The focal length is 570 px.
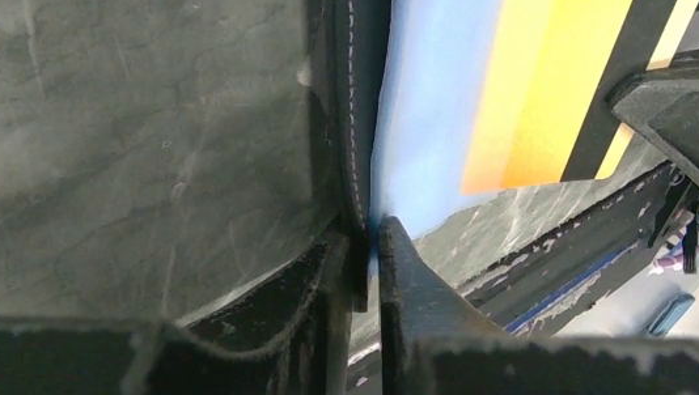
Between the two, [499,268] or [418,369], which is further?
[499,268]

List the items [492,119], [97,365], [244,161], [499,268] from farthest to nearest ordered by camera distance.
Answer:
1. [499,268]
2. [492,119]
3. [244,161]
4. [97,365]

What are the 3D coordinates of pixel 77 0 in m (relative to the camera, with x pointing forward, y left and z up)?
(0.080, 0.038, 0.028)

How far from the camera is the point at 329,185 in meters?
0.14

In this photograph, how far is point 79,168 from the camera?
0.318 feet

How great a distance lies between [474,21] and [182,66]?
64 millimetres

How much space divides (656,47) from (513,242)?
0.11 meters

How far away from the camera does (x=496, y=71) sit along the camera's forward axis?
0.14 m

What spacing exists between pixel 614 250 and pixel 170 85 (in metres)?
0.32

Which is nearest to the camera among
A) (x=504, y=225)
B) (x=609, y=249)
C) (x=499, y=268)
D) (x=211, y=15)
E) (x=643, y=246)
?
(x=211, y=15)

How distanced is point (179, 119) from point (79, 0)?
2.7 centimetres

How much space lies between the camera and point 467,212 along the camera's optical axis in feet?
0.63

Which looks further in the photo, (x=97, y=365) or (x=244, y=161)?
(x=244, y=161)

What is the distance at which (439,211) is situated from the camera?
16.4 centimetres

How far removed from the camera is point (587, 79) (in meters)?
0.15

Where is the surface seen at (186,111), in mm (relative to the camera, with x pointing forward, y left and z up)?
(102, 29, 15)

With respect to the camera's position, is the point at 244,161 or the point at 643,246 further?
the point at 643,246

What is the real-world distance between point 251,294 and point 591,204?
0.22 m

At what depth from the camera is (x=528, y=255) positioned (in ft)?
0.84

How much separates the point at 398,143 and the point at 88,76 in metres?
0.07

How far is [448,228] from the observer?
0.19 metres

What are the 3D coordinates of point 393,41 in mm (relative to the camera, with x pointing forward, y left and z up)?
(110, -9, 31)

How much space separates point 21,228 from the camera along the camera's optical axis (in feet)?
0.32
